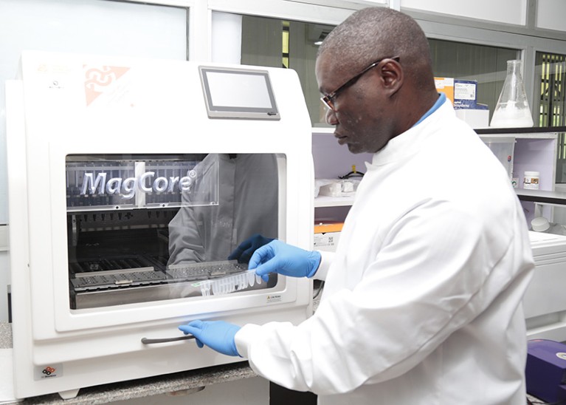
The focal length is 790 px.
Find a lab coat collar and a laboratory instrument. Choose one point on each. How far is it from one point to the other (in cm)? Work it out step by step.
Lab coat collar: at (415, 134), depth: about 130.2 cm
Laboratory instrument: at (147, 210), depth: about 157.2 cm
Difference in the image plane: about 50.5 cm
Depth difference = 157.2 - 130.2 = 27.0 cm
Distance = sqrt(difference in the image plane^2 + depth difference^2) = sqrt(50.5^2 + 27.0^2) = 57.3 cm
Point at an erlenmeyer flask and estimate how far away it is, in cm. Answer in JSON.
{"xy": [512, 100], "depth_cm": 221.3}
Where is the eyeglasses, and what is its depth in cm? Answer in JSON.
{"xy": [349, 83], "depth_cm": 129.1}
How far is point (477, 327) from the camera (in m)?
1.26
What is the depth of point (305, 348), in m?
1.28
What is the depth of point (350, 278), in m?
1.33
